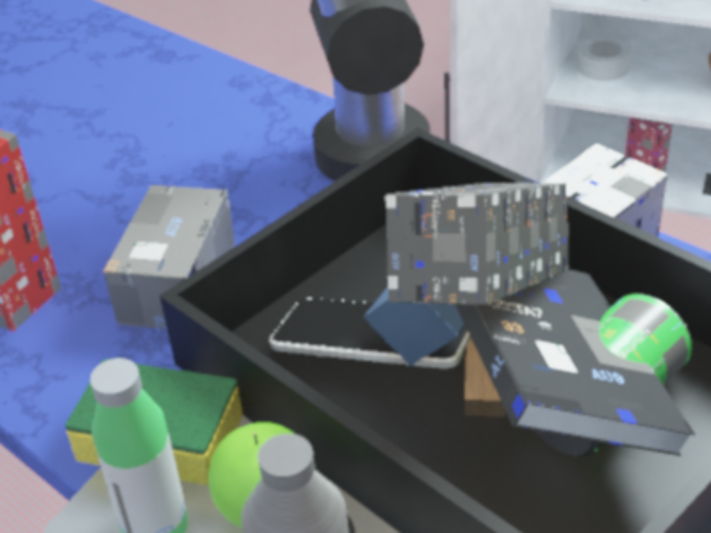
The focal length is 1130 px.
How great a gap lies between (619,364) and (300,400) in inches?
8.73

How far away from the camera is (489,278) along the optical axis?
0.703 m

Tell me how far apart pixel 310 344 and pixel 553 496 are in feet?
0.714

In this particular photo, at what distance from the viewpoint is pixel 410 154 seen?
3.333ft

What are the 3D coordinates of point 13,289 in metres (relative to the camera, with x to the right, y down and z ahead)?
(-0.289, 0.020, 0.938)

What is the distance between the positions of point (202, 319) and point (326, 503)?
251 millimetres

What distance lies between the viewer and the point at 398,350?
2.764 ft

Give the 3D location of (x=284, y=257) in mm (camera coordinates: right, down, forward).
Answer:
(-60, -8, 945)

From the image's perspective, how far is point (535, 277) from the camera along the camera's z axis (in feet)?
2.633

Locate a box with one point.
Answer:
[166,248]

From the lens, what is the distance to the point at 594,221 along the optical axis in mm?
912

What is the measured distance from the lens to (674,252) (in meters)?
0.871

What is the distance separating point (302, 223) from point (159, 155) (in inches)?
10.63

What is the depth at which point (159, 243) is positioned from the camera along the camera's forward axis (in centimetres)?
93.8

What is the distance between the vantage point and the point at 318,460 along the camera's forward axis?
0.811 meters

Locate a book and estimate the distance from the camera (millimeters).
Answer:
[571, 368], 760 millimeters
